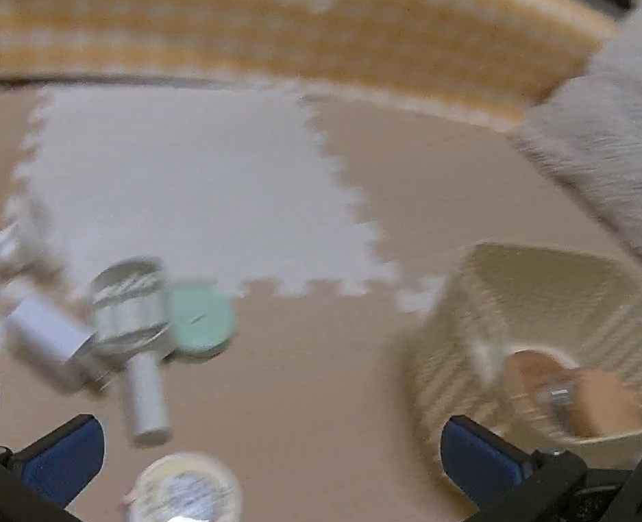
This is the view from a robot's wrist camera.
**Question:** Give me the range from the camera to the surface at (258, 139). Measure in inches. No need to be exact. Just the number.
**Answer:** 19

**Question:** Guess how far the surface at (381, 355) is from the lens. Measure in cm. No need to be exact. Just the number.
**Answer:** 34

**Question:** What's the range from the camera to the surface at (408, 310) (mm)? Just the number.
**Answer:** 380

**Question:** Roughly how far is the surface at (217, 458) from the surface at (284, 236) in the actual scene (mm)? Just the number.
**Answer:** 190

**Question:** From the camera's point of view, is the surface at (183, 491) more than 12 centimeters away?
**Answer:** yep

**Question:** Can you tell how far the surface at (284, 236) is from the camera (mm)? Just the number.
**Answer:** 396

